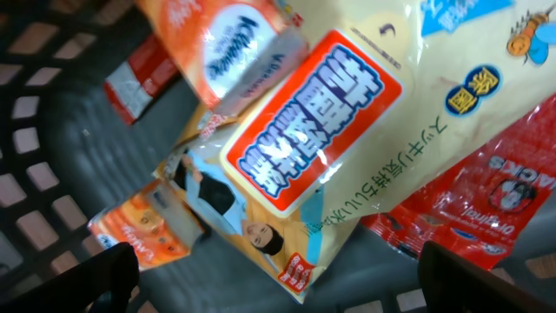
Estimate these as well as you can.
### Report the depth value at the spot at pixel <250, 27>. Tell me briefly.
In this image, the depth of the spot at pixel <250, 27> is roughly 4.1 inches.

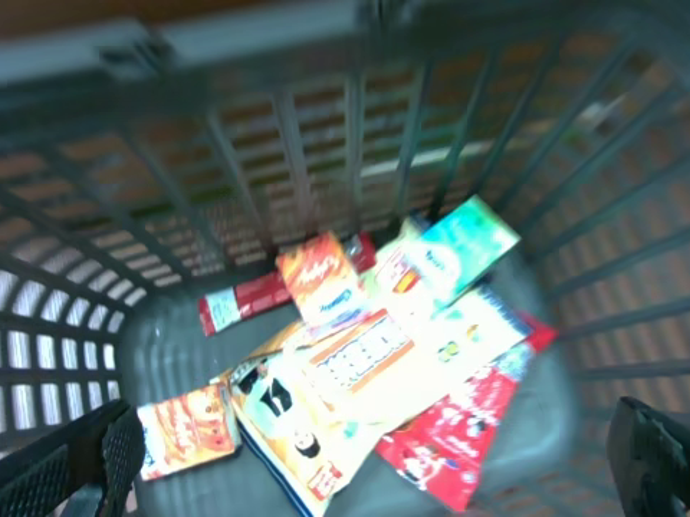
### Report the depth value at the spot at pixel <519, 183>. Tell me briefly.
In this image, the depth of the spot at pixel <519, 183> is roughly 14.7 inches.

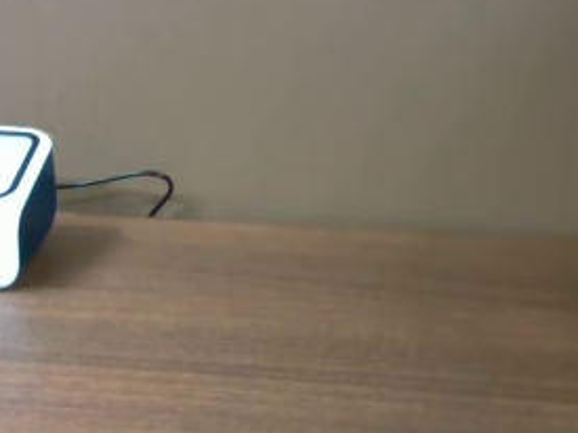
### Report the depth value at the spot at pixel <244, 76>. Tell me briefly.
In this image, the depth of the spot at pixel <244, 76> is roughly 23.3 inches.

